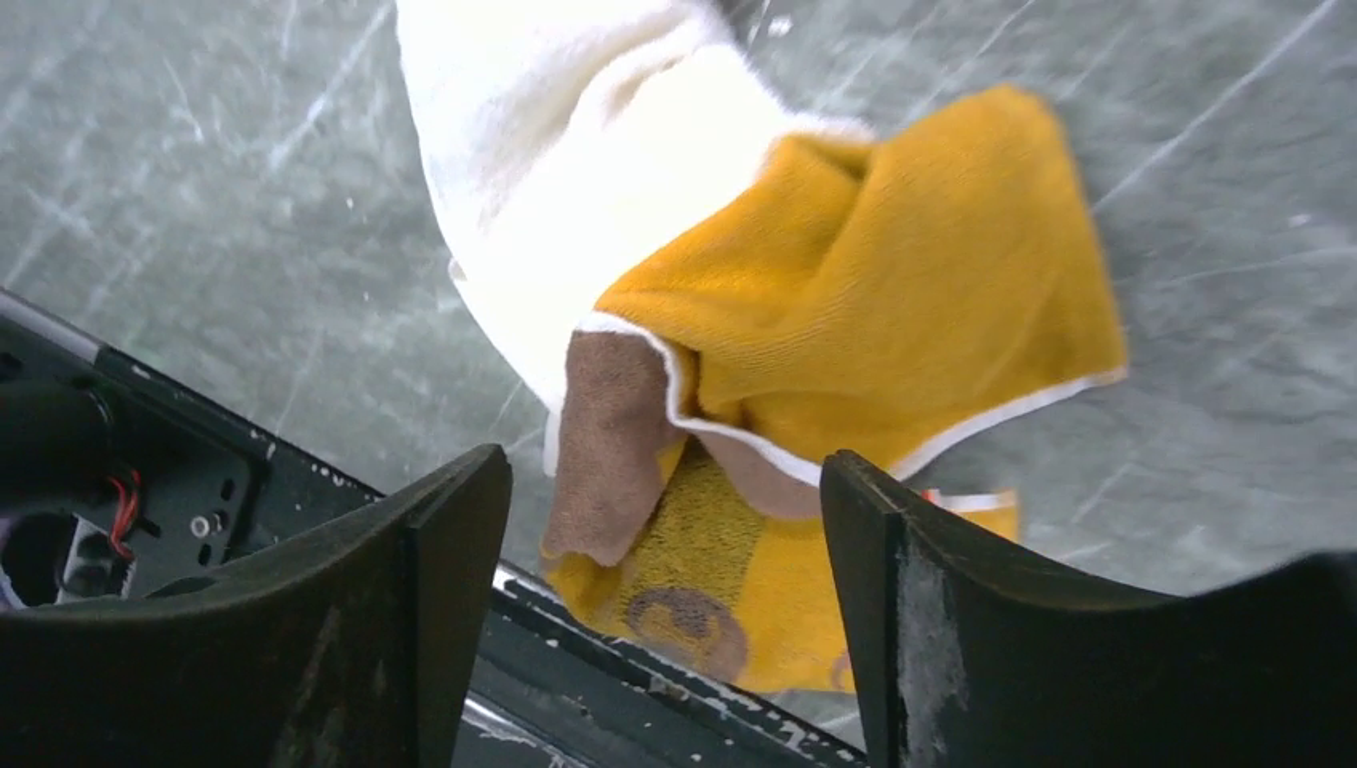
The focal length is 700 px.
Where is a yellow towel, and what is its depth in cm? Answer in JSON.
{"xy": [879, 311], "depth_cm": 19.8}
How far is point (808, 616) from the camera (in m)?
0.234
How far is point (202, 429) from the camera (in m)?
0.334
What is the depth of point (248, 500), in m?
0.329
